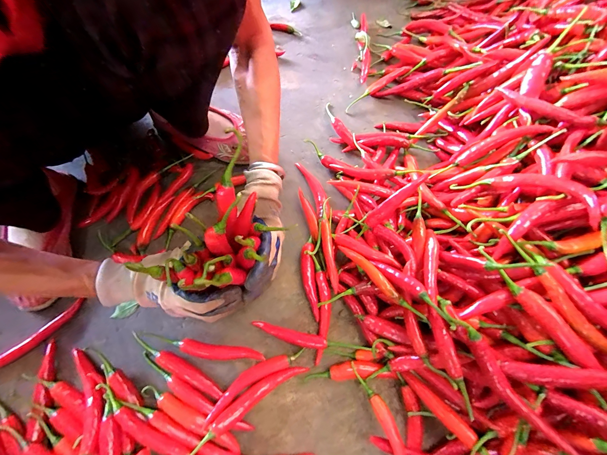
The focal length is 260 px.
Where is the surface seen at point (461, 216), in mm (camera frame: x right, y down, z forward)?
(232, -16, 373)

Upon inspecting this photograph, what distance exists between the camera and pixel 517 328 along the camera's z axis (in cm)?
29.6

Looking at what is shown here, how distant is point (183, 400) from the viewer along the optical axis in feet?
1.05

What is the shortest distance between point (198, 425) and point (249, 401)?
65 mm

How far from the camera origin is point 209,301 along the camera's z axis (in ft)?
0.90

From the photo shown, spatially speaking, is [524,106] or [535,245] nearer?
[535,245]

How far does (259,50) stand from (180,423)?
484 mm

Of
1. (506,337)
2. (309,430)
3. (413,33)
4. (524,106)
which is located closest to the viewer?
(506,337)

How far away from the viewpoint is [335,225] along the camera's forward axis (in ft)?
1.39

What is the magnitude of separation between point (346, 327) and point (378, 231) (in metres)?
0.15

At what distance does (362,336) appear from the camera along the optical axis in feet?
1.21

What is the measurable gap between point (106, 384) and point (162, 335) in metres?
0.08

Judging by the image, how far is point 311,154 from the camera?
48.7 centimetres

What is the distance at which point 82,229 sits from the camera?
0.40 meters

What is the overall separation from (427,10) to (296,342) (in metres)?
0.82

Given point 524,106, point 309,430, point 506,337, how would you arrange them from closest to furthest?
1. point 506,337
2. point 309,430
3. point 524,106

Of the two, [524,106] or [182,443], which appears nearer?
[182,443]

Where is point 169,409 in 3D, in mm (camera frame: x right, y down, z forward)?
(-167, 225, 317)

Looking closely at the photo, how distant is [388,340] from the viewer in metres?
0.34

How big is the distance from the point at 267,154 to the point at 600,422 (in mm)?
443

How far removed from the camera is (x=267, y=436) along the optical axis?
0.32 meters

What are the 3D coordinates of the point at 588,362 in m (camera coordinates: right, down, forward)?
(0.274, 0.130, 0.245)

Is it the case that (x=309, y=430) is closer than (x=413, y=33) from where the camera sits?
Yes
